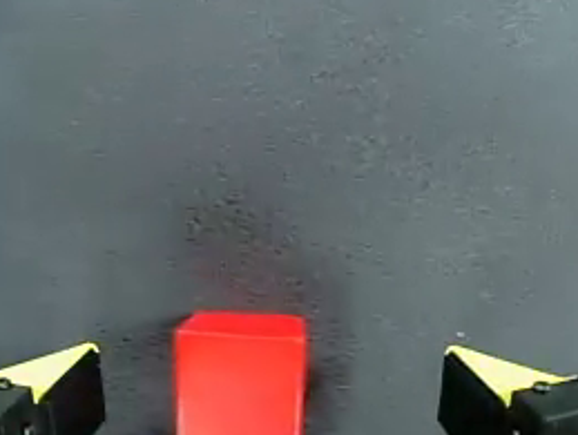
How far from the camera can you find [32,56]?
5.35 inches

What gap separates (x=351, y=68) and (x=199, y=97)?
0.047 meters

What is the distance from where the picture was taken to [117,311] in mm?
132

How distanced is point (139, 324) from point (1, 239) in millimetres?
55

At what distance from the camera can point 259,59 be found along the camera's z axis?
136 millimetres

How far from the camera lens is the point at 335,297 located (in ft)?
0.436

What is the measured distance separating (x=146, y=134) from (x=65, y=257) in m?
0.045

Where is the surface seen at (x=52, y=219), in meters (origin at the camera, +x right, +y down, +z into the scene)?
(-0.073, 0.002, 0.133)

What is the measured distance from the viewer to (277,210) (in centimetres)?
13.4

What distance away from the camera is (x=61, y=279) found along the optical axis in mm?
132

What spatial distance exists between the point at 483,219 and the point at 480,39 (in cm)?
5.9

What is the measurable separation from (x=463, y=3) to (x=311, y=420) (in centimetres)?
14.1

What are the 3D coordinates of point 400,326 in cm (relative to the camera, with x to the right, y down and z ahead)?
(3.3, 3.2, 13.2)

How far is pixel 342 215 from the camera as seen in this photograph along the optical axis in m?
0.134

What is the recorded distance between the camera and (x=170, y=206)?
13.4 cm

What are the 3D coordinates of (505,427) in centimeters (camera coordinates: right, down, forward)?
(4.1, 4.1, 7.7)

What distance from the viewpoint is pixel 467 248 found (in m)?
0.134

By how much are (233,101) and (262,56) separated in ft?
0.055
